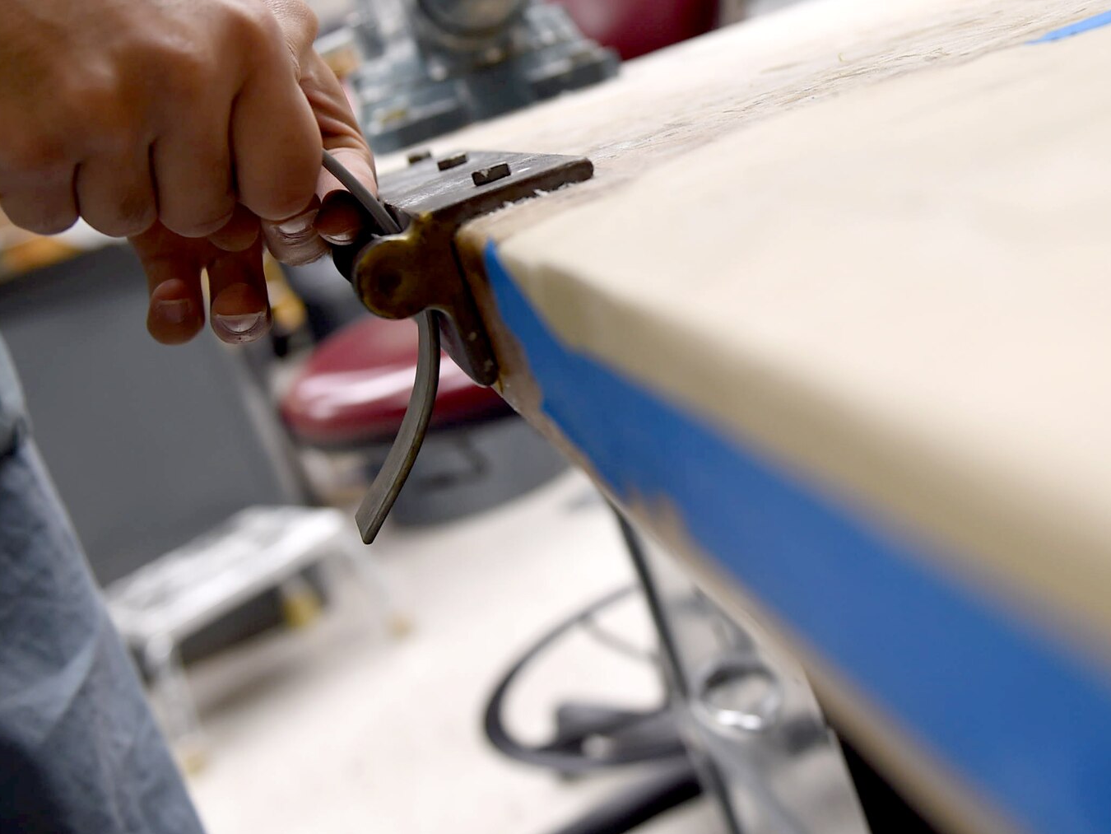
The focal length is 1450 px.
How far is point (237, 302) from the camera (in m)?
0.636
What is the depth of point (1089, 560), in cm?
29.0
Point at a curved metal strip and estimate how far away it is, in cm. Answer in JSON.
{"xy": [419, 390], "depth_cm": 48.7}
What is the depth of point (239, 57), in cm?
50.5
